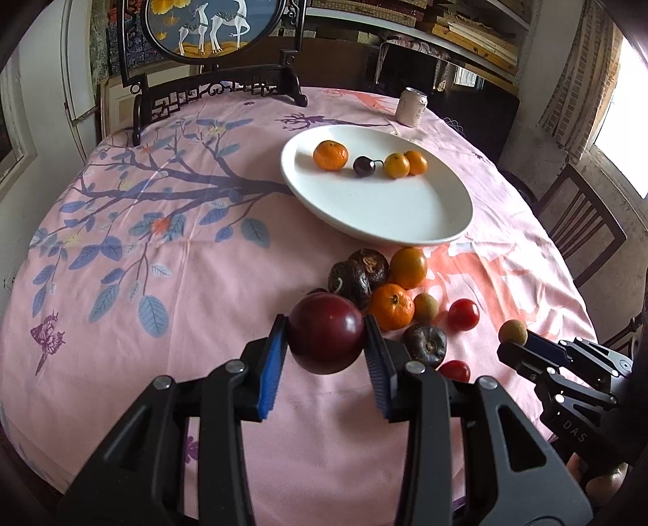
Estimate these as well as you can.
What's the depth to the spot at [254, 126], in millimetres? 380 millimetres
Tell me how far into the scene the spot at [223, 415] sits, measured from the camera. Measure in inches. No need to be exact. 2 inches
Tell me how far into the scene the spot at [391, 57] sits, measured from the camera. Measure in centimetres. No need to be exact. 231 centimetres
